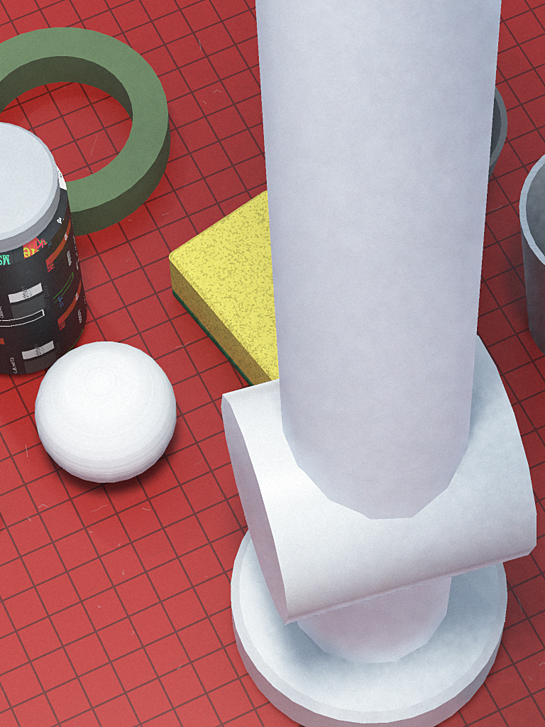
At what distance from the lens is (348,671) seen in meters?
1.063

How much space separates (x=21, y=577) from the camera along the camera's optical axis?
1.123m

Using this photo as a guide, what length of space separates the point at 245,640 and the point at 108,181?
256 millimetres

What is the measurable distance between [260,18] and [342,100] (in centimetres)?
3.5

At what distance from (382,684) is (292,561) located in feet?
0.519

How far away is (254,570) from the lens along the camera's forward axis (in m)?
1.085

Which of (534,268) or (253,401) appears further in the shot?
(534,268)

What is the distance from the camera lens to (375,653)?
1054 mm

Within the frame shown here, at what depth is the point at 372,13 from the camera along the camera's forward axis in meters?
0.659

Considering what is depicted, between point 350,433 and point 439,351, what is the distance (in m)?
0.058

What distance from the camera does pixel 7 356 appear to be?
1.147 metres

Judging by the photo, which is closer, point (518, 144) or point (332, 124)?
point (332, 124)

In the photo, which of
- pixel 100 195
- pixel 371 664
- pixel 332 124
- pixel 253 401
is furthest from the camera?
pixel 100 195

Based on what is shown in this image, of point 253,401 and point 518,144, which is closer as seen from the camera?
point 253,401

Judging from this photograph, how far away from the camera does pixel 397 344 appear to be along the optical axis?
2.668 feet

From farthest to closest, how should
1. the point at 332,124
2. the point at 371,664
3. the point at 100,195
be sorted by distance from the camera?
the point at 100,195 → the point at 371,664 → the point at 332,124

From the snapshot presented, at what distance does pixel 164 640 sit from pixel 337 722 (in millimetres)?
97

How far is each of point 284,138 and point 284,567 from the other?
0.784ft

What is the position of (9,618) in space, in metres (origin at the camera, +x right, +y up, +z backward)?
(-0.123, -0.119, -1.114)

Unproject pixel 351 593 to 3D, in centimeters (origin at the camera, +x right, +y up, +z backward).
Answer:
(3.1, -9.1, -94.3)

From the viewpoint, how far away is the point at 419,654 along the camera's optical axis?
1066mm

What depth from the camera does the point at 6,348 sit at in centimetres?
114.0

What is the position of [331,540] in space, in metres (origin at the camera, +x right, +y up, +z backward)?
(0.023, -0.069, -0.923)
